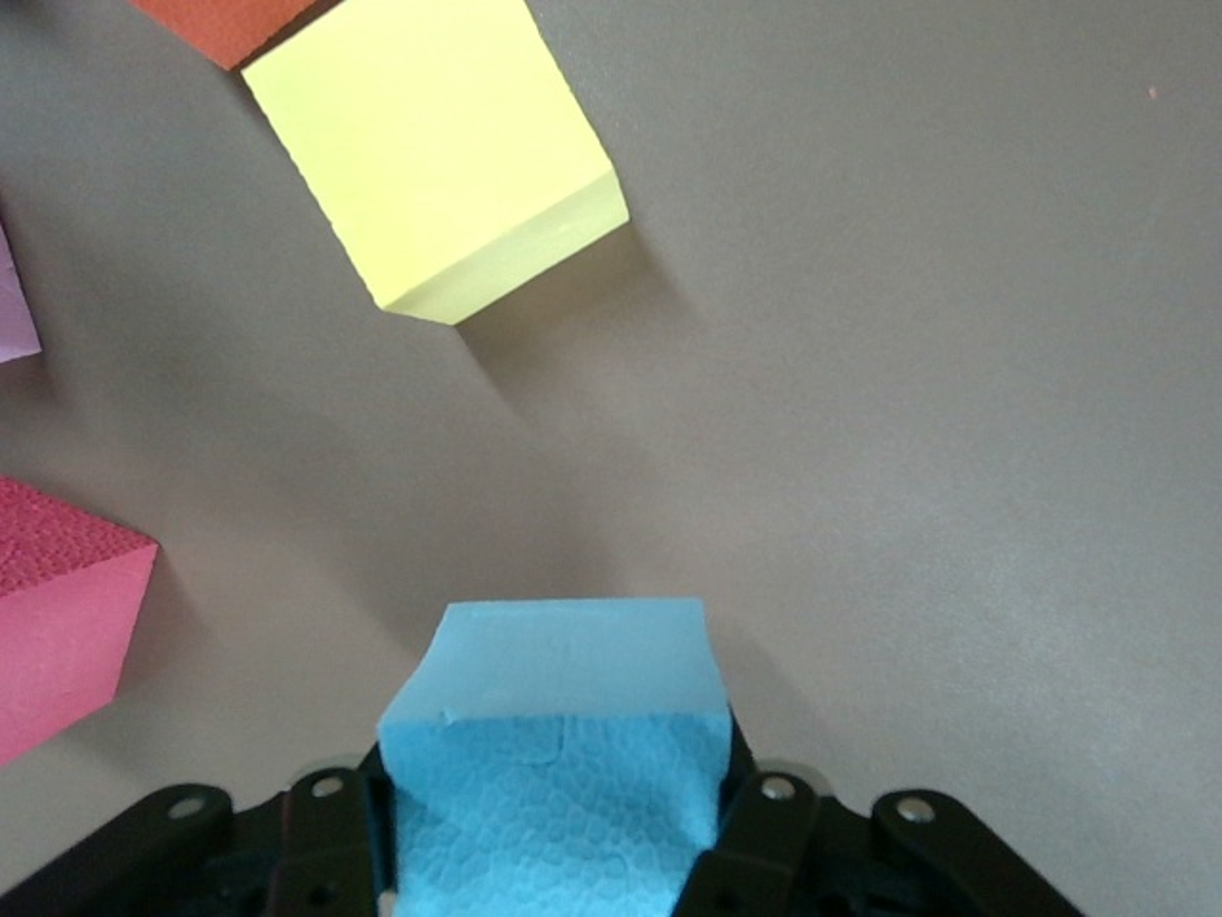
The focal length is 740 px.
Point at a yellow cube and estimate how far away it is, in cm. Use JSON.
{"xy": [430, 144], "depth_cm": 16.0}
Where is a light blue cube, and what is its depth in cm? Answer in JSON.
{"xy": [556, 734], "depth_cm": 11.6}
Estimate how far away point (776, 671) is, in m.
0.231
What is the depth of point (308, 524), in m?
0.238
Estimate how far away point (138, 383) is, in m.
0.236
